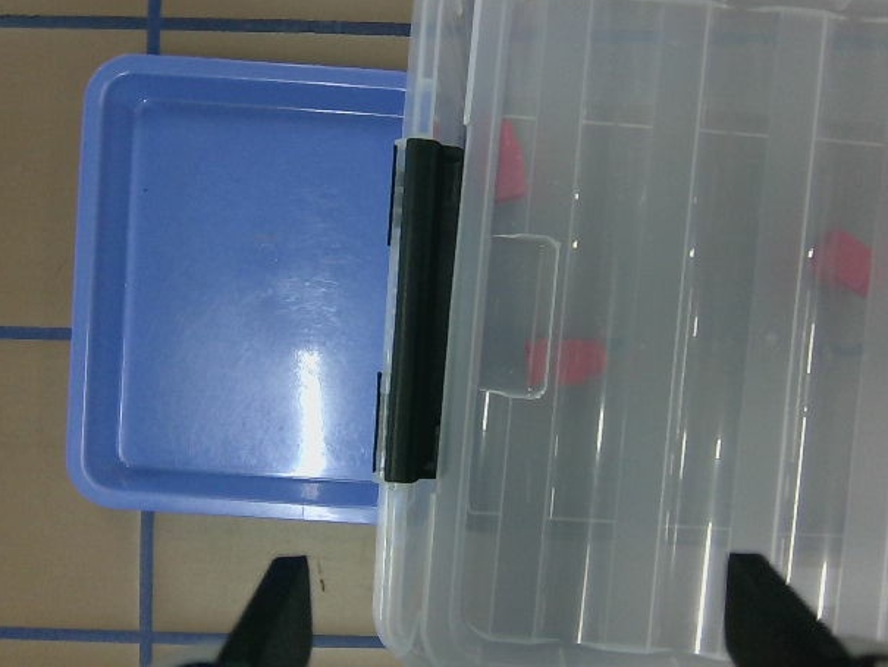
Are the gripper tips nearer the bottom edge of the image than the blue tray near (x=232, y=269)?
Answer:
Yes
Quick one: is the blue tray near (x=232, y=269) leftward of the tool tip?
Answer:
Yes
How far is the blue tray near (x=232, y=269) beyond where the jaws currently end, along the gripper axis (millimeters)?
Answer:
368 mm
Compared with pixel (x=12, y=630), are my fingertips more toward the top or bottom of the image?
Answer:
Top
